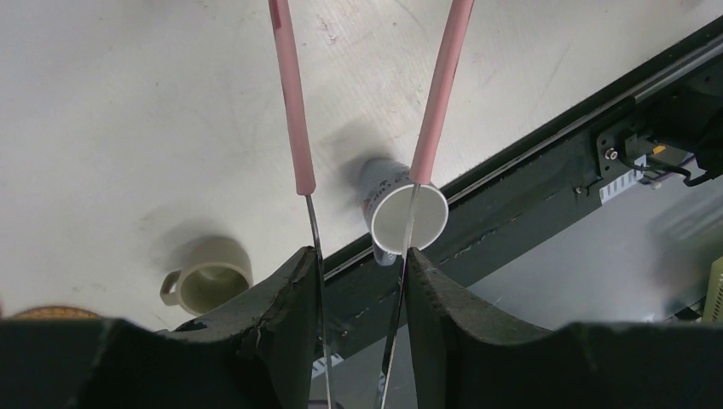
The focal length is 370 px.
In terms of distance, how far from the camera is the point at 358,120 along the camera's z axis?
349mm

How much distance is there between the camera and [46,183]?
303 mm

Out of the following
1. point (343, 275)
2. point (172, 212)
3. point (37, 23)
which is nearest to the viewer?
point (37, 23)

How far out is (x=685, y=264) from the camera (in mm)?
616

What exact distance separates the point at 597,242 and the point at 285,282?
55.5cm

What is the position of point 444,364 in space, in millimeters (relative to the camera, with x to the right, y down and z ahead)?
(14, 28, 67)

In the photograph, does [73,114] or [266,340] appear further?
[73,114]

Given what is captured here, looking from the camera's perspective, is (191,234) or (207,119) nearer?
(207,119)

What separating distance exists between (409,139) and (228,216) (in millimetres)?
194

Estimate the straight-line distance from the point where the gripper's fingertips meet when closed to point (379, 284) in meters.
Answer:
0.317

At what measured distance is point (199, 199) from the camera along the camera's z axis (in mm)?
344

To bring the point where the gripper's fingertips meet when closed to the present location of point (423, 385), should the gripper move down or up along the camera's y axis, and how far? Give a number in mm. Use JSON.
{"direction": "down", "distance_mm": 27}

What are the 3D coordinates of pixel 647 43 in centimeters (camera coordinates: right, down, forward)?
(30.2, -17.7, 39.3)

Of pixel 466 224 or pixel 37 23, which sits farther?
pixel 466 224

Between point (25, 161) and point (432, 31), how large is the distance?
35.4 cm

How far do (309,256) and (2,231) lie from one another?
344 mm

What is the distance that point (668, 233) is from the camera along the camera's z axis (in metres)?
0.562

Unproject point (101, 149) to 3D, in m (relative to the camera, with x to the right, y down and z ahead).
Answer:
(-0.219, -0.049, 0.301)

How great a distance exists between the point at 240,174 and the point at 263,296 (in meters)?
0.274

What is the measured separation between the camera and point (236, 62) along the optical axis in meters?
0.298

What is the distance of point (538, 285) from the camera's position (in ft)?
1.775

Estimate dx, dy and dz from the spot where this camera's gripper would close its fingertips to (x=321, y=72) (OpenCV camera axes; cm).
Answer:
(-3.7, -13.6, 17.1)

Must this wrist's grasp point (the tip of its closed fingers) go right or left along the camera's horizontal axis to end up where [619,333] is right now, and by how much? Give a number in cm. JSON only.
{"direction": "right", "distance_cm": 2.4}

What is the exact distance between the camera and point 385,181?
0.306 metres

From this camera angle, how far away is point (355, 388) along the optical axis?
0.546 m

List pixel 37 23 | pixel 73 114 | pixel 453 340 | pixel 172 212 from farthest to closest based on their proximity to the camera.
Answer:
pixel 172 212
pixel 73 114
pixel 37 23
pixel 453 340

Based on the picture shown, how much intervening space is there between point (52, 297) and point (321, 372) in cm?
31.8
